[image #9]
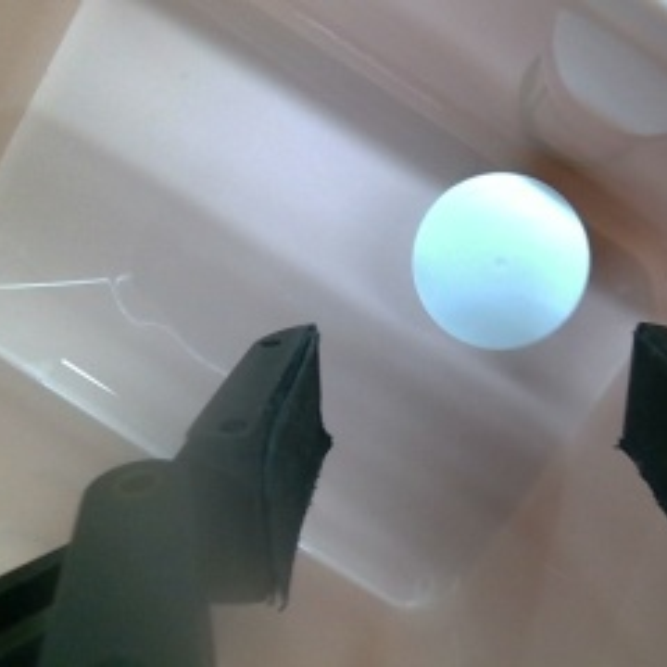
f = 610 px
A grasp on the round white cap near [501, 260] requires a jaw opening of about 4.0 cm.
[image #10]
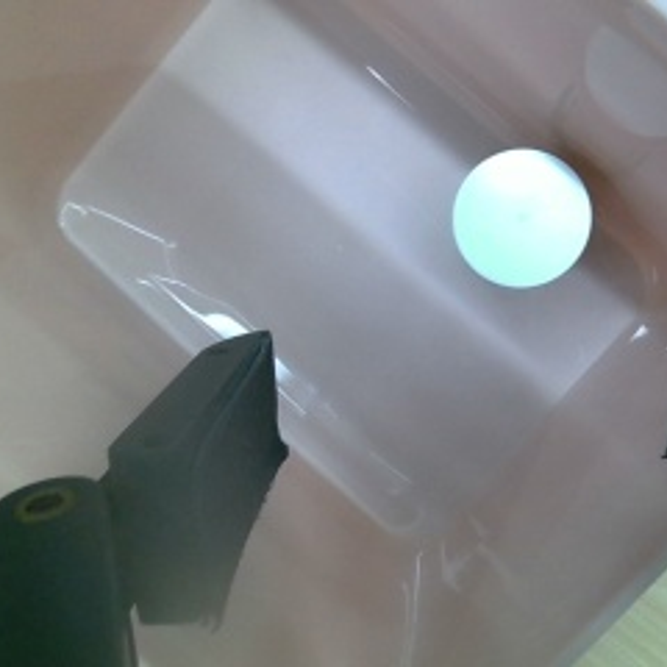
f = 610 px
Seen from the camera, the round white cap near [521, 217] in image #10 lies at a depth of 17.6 cm.
